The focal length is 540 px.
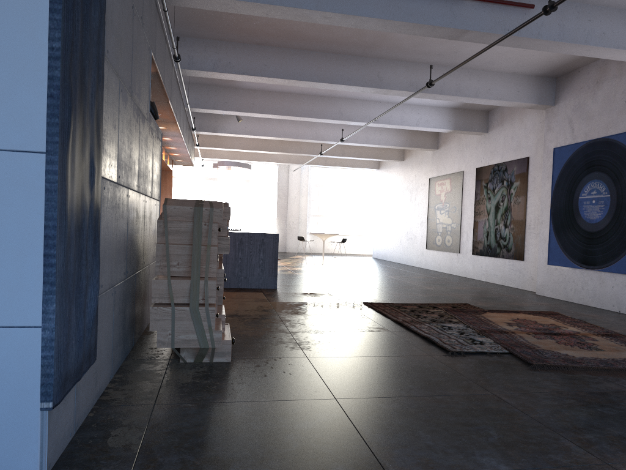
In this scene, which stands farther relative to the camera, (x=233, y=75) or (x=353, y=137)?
(x=353, y=137)

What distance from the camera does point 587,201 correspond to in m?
8.86

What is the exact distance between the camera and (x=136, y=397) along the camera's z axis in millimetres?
3329

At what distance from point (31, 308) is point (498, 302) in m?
7.70

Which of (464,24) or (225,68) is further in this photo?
(225,68)

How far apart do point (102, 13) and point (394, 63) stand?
696 cm

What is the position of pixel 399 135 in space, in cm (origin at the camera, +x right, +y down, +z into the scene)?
(179, -314, 1527)

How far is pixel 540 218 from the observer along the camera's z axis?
10164mm

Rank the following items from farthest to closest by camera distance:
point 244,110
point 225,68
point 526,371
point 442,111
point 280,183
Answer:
point 280,183 → point 442,111 → point 244,110 → point 225,68 → point 526,371

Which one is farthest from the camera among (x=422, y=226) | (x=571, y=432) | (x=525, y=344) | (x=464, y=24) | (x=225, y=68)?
(x=422, y=226)

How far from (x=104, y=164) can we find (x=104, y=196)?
0.62ft

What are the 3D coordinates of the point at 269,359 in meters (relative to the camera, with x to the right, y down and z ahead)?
(-0.54, 0.92, 4.41)

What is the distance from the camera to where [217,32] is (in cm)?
817

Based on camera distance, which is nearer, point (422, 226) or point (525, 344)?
point (525, 344)

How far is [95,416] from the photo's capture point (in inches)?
117

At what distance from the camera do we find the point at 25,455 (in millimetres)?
2198

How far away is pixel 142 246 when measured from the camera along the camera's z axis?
5.02 metres

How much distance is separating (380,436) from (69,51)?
2.33 m

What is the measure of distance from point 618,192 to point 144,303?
6925 mm

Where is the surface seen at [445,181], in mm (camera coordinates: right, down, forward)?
(3019, -1805, 14959)

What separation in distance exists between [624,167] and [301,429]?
23.6 feet

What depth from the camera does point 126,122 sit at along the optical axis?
3.93m

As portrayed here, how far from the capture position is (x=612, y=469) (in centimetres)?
255
